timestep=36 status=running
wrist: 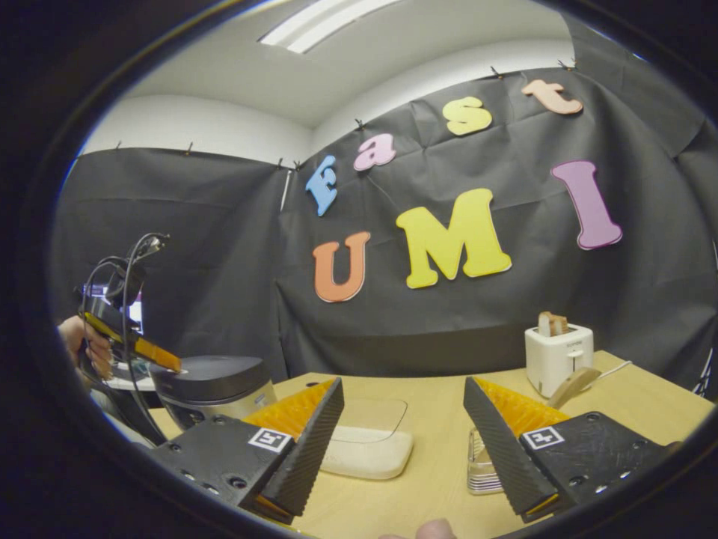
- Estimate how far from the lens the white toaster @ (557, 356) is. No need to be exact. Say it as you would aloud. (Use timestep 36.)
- thirty-three centimetres
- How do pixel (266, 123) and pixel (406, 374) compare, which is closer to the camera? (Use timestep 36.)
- pixel (406, 374)
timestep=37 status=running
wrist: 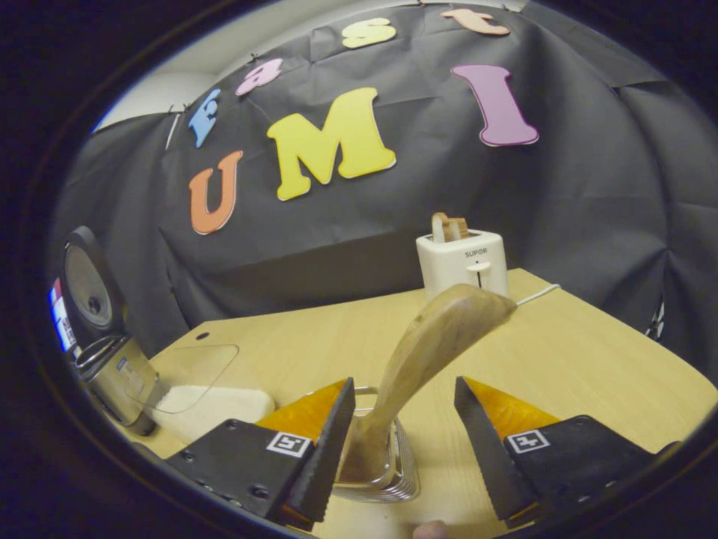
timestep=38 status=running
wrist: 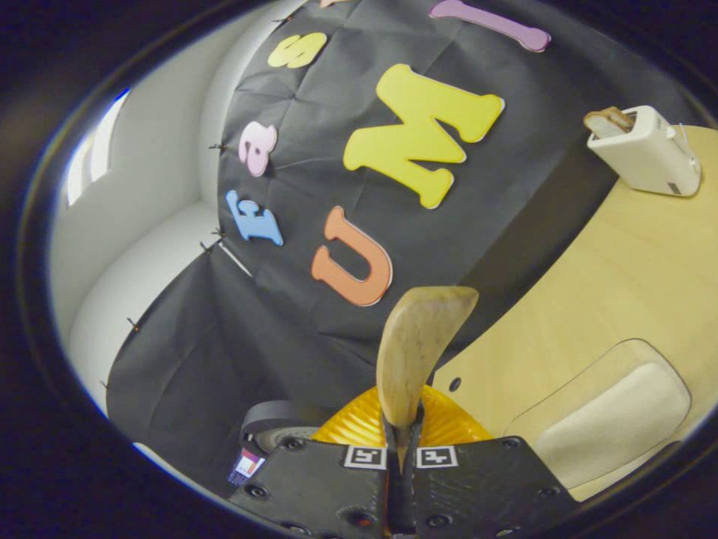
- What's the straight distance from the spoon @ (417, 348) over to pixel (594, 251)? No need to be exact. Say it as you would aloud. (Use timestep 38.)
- fifty-seven centimetres
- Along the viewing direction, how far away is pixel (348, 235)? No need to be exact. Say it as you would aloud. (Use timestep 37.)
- sixty-three centimetres
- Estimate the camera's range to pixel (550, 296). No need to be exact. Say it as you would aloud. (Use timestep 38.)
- forty-six centimetres
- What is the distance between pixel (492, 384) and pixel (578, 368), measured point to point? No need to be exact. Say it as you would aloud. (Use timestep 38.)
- twenty-five centimetres
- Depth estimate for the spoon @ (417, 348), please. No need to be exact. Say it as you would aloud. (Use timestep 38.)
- nine centimetres
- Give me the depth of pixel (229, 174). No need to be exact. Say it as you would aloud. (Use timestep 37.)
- seventy-two centimetres
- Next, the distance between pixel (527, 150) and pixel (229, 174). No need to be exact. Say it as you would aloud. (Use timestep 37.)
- eighty-nine centimetres
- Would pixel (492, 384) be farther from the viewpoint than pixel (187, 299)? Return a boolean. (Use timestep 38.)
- false
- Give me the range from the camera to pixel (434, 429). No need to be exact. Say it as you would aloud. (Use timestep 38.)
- eight centimetres
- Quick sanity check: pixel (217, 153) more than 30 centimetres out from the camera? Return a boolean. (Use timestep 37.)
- true
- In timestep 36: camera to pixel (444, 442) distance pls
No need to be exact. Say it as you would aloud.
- thirty-one centimetres
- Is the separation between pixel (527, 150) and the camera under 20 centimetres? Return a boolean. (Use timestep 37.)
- false
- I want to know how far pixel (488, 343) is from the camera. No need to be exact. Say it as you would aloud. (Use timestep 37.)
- thirty-two centimetres
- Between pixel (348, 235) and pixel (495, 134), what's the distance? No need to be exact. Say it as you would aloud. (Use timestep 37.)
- forty-seven centimetres
